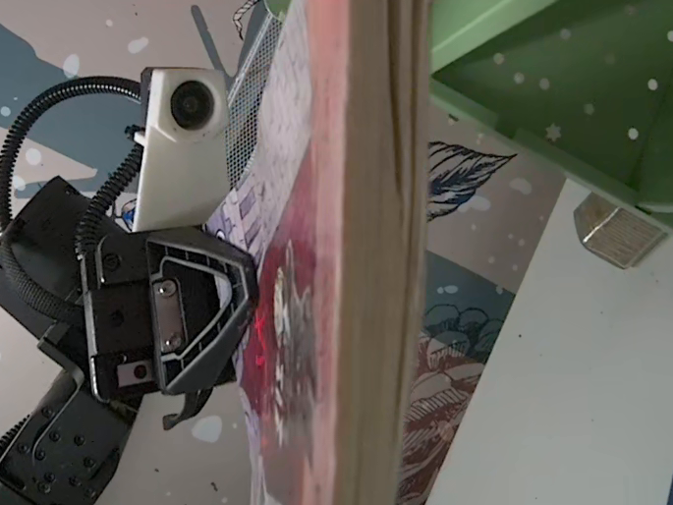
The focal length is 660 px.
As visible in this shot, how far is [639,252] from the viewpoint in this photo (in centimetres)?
55.5

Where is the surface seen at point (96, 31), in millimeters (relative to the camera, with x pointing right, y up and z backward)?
(-268, 232, -709)

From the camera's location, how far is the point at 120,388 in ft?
0.982

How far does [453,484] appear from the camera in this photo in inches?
27.66

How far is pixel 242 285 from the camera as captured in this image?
24.4cm

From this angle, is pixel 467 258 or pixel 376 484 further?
pixel 467 258

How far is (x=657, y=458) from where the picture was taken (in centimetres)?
47.1

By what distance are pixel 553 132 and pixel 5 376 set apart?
0.633 m

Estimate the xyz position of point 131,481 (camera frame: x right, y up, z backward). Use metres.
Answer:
(-0.231, -0.237, -0.765)

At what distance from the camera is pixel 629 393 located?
0.519 meters

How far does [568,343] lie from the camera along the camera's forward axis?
2.008 feet

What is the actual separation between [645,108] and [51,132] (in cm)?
59.5

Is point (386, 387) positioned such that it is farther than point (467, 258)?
No

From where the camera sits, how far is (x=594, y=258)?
24.62 inches

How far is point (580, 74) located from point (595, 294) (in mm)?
278

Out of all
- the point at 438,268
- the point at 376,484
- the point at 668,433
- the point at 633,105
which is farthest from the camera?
the point at 438,268

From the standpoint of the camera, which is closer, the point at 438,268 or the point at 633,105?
the point at 633,105

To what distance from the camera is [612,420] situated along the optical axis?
52.6cm

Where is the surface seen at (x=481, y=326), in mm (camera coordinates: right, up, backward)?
(171, -78, -809)

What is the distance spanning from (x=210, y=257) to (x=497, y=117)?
183 mm

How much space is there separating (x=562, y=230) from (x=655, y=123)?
0.327 metres

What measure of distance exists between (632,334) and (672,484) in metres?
0.129

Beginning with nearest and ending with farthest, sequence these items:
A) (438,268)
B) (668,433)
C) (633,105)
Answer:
1. (633,105)
2. (668,433)
3. (438,268)
